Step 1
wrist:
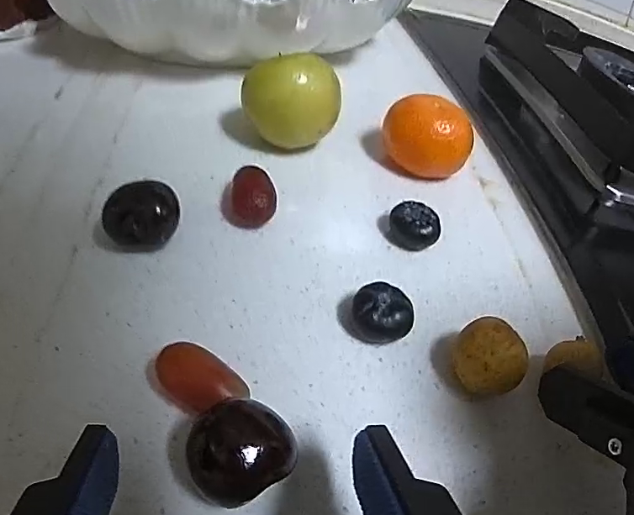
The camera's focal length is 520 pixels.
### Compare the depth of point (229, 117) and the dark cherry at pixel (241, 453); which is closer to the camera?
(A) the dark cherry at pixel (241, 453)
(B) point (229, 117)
(A)

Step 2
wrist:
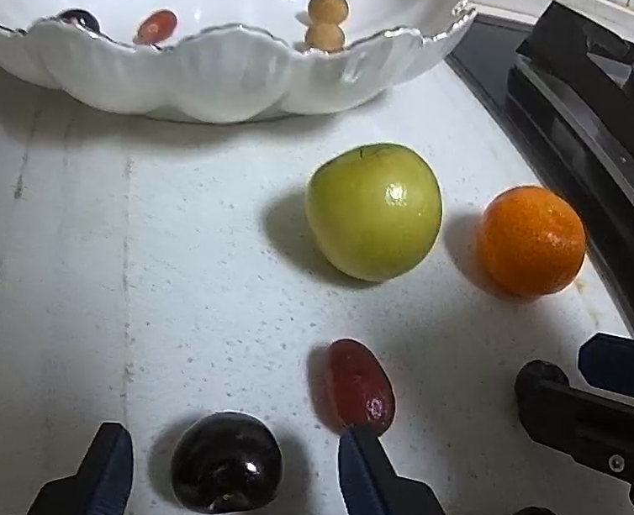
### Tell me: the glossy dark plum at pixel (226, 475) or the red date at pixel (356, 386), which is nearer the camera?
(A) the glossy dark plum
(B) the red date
(A)

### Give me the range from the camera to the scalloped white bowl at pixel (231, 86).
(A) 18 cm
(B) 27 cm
(A)

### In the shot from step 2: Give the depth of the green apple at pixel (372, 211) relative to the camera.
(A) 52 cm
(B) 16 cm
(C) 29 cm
(B)

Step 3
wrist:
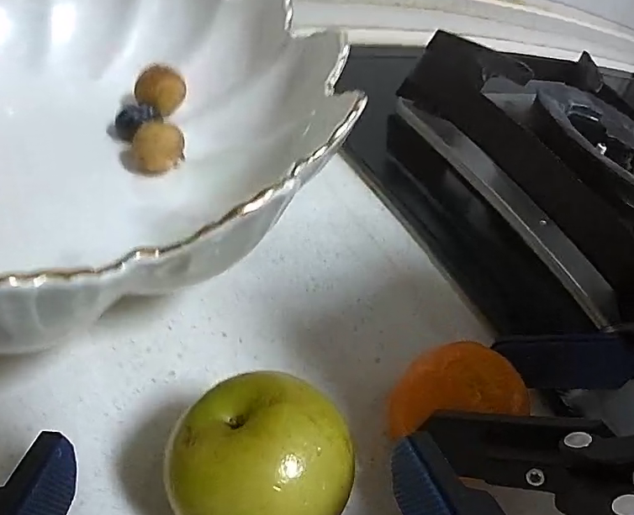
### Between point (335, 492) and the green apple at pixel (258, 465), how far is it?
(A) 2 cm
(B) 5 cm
(A)

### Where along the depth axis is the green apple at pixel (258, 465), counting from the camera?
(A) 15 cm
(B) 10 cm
(B)

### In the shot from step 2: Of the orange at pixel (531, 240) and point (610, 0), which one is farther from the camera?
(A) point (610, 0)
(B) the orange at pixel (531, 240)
(A)

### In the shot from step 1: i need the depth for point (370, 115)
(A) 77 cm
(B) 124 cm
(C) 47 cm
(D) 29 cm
(D)

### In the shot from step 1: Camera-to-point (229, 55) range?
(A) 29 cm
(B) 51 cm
(A)

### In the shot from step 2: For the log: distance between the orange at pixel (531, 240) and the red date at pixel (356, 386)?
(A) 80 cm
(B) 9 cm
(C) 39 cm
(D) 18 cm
(B)

